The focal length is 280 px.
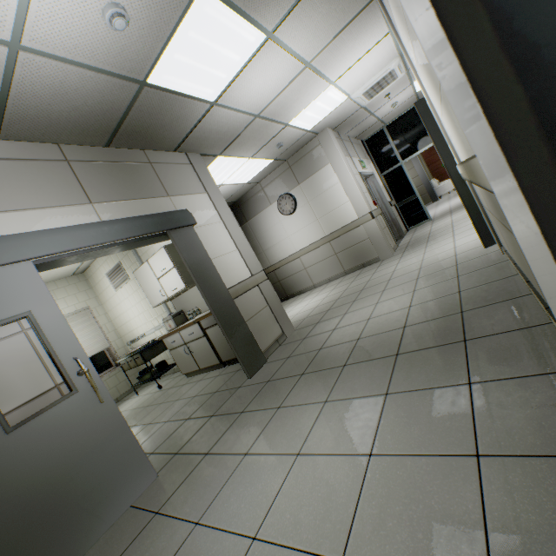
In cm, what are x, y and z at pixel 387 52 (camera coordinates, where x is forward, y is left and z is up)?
(452, -177, 367)

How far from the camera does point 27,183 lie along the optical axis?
8.36 feet

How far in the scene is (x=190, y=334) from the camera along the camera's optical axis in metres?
4.84

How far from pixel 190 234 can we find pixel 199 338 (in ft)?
6.38

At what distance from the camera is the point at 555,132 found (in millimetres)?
635

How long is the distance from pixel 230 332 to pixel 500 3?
3411 millimetres

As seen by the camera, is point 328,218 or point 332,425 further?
point 328,218

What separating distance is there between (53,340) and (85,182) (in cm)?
171

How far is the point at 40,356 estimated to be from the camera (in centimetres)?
218

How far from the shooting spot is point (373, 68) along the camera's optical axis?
478cm

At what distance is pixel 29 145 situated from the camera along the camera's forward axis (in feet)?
8.80

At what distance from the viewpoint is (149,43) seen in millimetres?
2367

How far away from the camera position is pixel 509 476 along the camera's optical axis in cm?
106

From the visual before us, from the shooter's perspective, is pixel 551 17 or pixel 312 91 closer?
pixel 551 17

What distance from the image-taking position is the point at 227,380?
3951mm

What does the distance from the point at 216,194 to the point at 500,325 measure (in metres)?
3.95

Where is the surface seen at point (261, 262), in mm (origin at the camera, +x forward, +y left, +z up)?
(8438, 514, 461)

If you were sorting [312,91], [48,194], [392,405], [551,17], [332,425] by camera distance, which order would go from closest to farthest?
[551,17]
[392,405]
[332,425]
[48,194]
[312,91]

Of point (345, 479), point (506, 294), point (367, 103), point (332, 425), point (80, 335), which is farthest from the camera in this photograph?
point (80, 335)

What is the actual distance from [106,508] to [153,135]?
3.81m

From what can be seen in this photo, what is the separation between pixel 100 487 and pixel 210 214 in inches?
131

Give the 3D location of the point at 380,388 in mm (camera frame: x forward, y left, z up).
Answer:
(1985, -729, -791)
